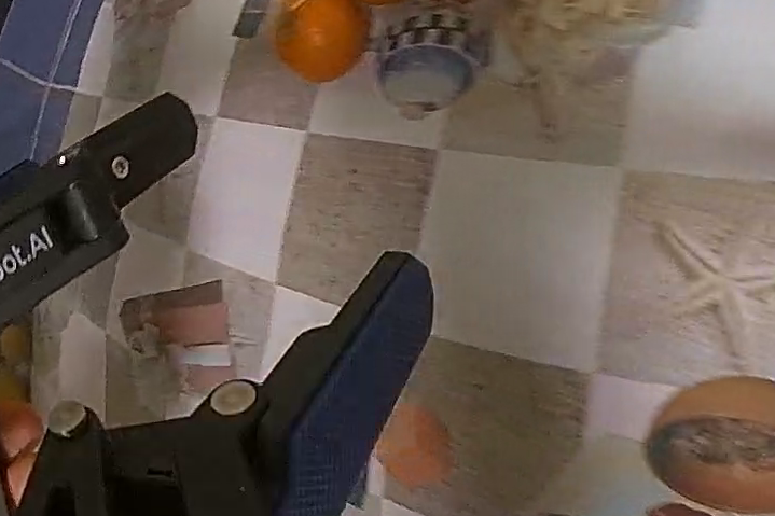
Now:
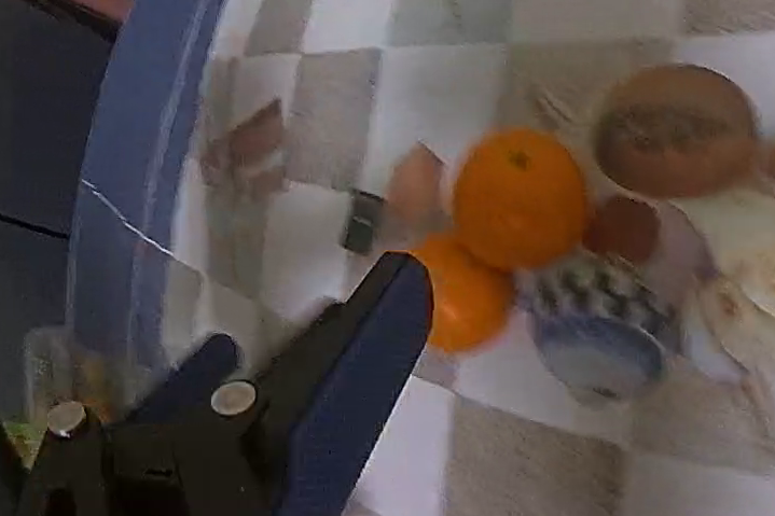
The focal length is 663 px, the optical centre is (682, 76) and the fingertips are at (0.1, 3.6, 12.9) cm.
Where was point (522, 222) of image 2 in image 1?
out of view
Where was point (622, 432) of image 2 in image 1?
[435, 136]
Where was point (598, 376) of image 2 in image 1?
[422, 93]
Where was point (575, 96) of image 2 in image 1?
out of view
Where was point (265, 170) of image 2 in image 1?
out of view
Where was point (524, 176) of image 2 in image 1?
out of view
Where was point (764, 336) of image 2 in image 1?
[551, 44]
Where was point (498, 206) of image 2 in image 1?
out of view
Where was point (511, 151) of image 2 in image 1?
out of view
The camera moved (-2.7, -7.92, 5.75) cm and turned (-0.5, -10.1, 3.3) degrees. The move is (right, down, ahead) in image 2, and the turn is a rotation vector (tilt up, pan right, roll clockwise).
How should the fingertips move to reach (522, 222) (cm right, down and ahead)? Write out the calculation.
Match in image 1: out of view, so can't triangulate
Depth: about 17.1 cm
Right of the camera: about -4.3 cm
Down from the camera: about 3.9 cm
From the fingertips = (right, down, depth) - fingertips = (-4.3, 3.9, 17.1) - (0.1, 3.6, 12.9) = (-4.4, 0.3, 4.2) cm
Between the fingers? no
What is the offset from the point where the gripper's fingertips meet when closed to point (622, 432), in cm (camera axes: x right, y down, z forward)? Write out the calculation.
Match in image 1: (435, 136)
Lens distortion: too large to triangulate
Depth: about 16.9 cm
Right of the camera: about -1.7 cm
Down from the camera: about 10.1 cm
From the fingertips = (right, down, depth) - fingertips = (-1.7, 10.1, 16.9) - (0.1, 3.6, 12.9) = (-1.8, 6.5, 4.0) cm
Between the fingers? no
